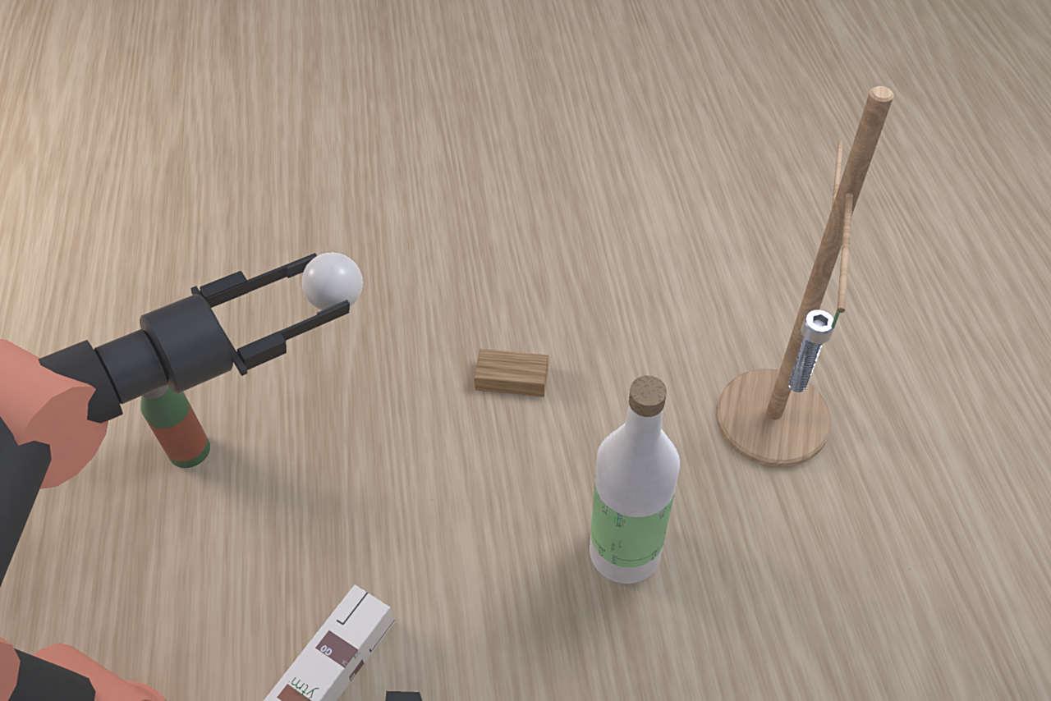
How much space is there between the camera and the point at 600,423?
3.793 feet

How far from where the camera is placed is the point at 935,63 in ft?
5.02

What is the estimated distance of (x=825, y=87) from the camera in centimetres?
150.3

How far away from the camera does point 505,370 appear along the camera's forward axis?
116.9 cm

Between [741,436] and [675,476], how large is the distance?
25.3 centimetres

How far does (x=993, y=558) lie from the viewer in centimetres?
104.8

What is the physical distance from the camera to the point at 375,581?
1045 millimetres

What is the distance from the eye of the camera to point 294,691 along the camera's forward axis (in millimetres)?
938

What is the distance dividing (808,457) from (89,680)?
29.52 inches

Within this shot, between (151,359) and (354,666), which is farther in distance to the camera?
(354,666)

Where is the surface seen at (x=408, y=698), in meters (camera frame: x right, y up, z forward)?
(-0.106, -0.316, 0.906)

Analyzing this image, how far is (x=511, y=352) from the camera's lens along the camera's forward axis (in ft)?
3.89

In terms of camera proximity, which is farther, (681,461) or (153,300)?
(153,300)

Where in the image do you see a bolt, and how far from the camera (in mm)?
[810,347], 831 mm

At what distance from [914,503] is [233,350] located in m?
0.73

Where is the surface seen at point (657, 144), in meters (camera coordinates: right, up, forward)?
(0.189, 0.296, 1.435)

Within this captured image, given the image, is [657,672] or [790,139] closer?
[657,672]

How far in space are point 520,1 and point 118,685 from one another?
1.22 metres
